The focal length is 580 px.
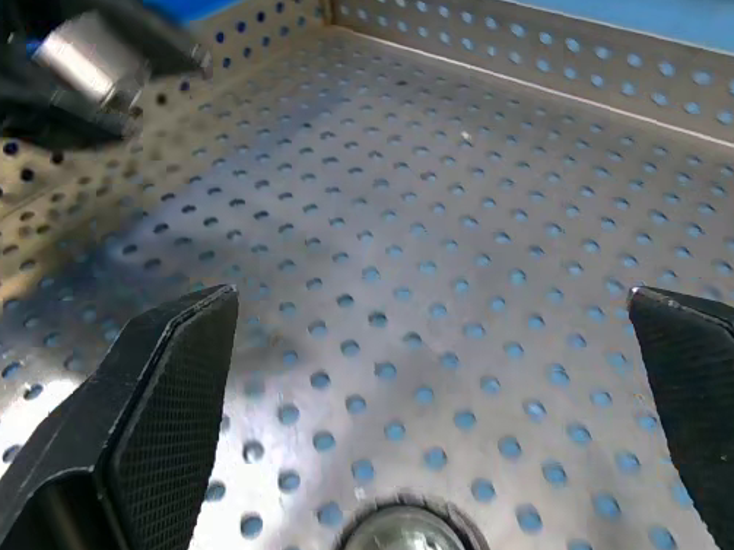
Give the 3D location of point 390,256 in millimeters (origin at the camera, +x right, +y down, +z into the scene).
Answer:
(9, -7, 223)

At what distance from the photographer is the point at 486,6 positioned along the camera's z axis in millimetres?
295

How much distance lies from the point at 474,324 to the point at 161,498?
14.2cm

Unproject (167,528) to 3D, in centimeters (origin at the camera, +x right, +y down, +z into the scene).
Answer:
(-2.4, 3.0, 6.9)

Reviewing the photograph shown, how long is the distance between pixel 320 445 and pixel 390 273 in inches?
2.75

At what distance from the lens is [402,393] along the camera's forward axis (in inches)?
7.19

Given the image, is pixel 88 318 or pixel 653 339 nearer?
pixel 653 339

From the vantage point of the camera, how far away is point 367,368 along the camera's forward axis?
19.0cm

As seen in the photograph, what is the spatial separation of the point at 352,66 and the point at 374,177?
103mm

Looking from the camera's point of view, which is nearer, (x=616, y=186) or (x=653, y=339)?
(x=653, y=339)

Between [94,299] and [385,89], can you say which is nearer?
[94,299]

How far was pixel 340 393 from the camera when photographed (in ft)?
0.608

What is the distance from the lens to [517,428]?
6.71 inches

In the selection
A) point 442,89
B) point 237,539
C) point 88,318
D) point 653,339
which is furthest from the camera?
point 442,89

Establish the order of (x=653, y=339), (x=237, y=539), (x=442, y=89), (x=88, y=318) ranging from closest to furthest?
(x=653, y=339) < (x=237, y=539) < (x=88, y=318) < (x=442, y=89)

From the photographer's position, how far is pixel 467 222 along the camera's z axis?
9.18 inches

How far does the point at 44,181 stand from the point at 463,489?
0.780 ft

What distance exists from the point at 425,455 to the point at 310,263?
8.9 centimetres

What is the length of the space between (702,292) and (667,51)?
118mm

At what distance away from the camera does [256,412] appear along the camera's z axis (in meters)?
0.184

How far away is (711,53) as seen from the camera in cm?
23.9

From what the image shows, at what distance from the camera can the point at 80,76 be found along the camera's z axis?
0.148 m

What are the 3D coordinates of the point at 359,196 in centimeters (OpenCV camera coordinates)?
(-0.3, -3.4, 24.8)
